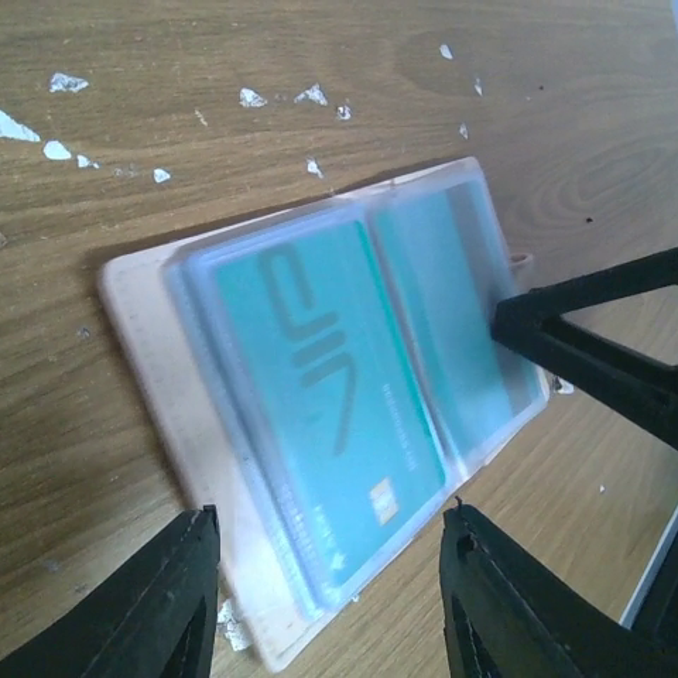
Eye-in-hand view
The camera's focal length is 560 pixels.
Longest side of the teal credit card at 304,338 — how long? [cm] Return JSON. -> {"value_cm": 9.8}
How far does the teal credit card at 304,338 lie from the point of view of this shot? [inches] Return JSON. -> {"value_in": 5.7}
